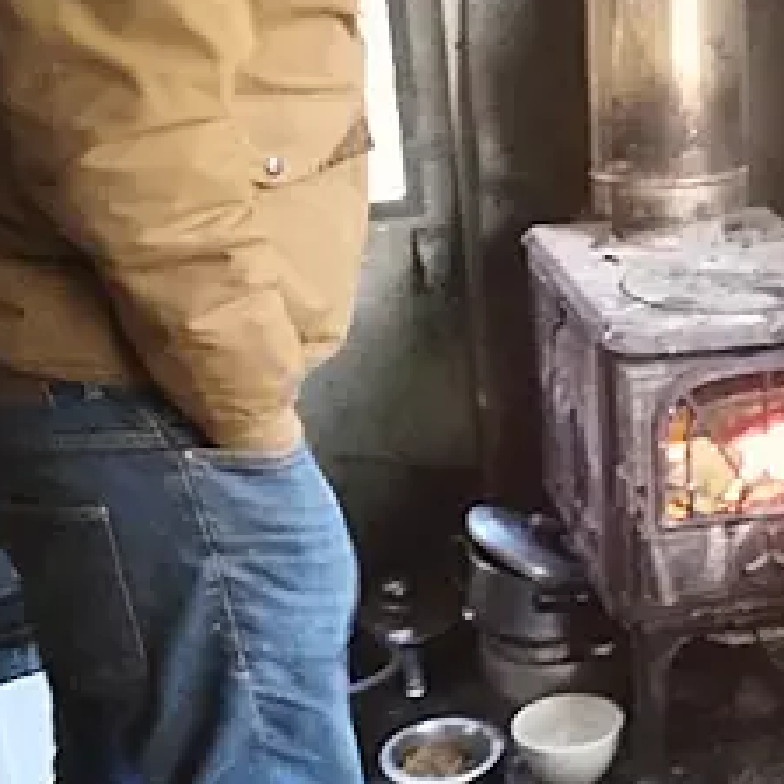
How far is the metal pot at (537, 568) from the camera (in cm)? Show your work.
Opposite edges: (524, 514), (524, 644)
Real size ≈ 17.5 cm
Apparent size = 644 − 514 = 130 px
Focal length ≈ 1770 px
Depth = focal length × real size ÷ apparent size = 1770 × 17.5 ÷ 130 = 238.3 cm
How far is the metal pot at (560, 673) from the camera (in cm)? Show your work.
Opposite edges: (480, 671), (626, 677)
Real size ≈ 19.7 cm
Apparent size = √((626 − 480)² + (677 − 671)²) = 146 px
Depth = focal length × real size ÷ apparent size = 1770 × 19.7 ÷ 146 = 238.8 cm
